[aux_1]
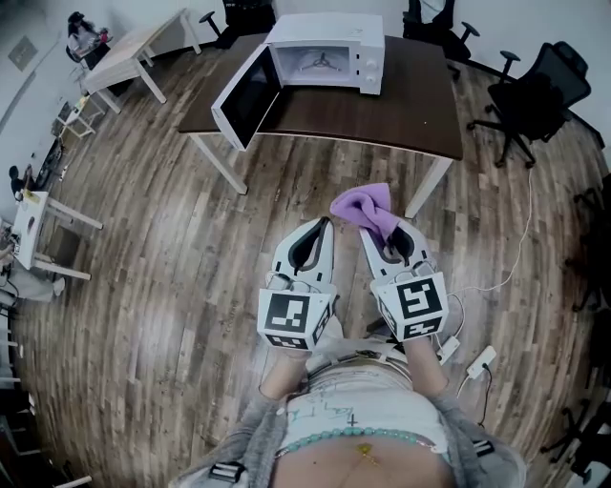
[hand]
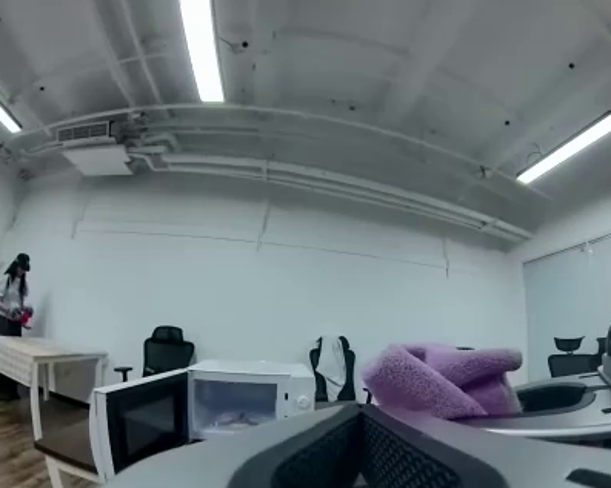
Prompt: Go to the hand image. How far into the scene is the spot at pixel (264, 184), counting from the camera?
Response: roughly 3.1 meters

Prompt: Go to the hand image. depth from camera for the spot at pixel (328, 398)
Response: roughly 1.9 meters

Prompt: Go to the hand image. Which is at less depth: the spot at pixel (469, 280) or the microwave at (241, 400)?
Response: the microwave at (241, 400)

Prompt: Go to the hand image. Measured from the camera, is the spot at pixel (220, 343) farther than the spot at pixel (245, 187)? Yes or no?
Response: no

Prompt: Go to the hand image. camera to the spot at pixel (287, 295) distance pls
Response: roughly 2.5 meters

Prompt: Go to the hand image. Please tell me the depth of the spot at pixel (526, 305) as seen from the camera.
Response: roughly 2.4 meters

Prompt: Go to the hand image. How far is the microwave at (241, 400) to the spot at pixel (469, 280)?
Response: roughly 3.2 meters

